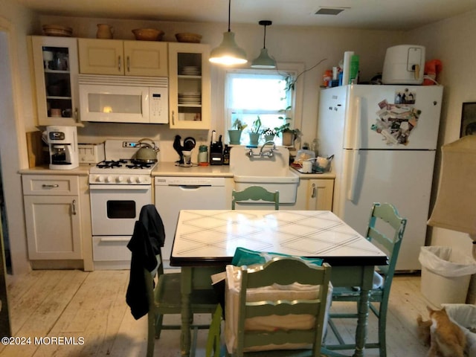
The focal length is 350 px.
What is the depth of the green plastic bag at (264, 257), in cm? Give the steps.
Opposite edges: (232, 258), (321, 259)
Real size ~ 38.1 cm
Size in the image = sqrt((321 - 232)**2 + (259 - 258)**2) = 89 px
Depth = focal length * real size / size in the image = 350 * 38.1 / 89 = 149.8 cm
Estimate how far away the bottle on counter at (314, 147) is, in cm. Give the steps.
Opposite edges: (314, 138), (315, 157)
Real size ~ 20.3 cm
Size in the image = sqrt((315 - 314)**2 + (157 - 138)**2) = 19 px
Depth = focal length * real size / size in the image = 350 * 20.3 / 19 = 373.9 cm
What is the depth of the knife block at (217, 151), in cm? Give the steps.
Opposite edges: (216, 141), (216, 165)
Real size ~ 24.8 cm
Size in the image = 165 - 141 = 24 px
Depth = focal length * real size / size in the image = 350 * 24.8 / 24 = 361.7 cm
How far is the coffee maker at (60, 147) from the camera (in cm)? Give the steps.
Opposite edges: (62, 125), (62, 169)
Real size ~ 38.9 cm
Size in the image = 169 - 125 = 44 px
Depth = focal length * real size / size in the image = 350 * 38.9 / 44 = 309.4 cm
